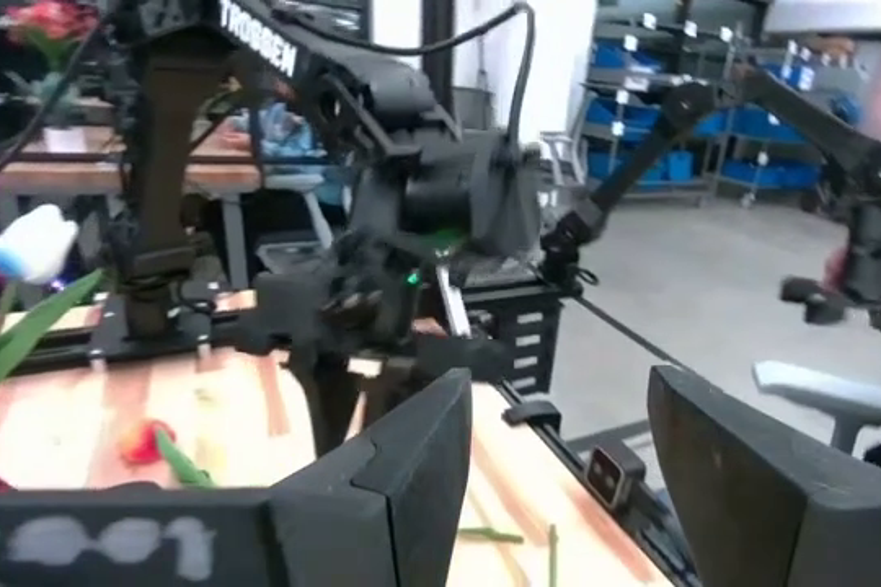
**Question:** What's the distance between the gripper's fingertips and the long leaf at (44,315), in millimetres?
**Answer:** 374 mm

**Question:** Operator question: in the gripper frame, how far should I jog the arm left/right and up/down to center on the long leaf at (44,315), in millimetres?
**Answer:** left 306 mm / down 66 mm

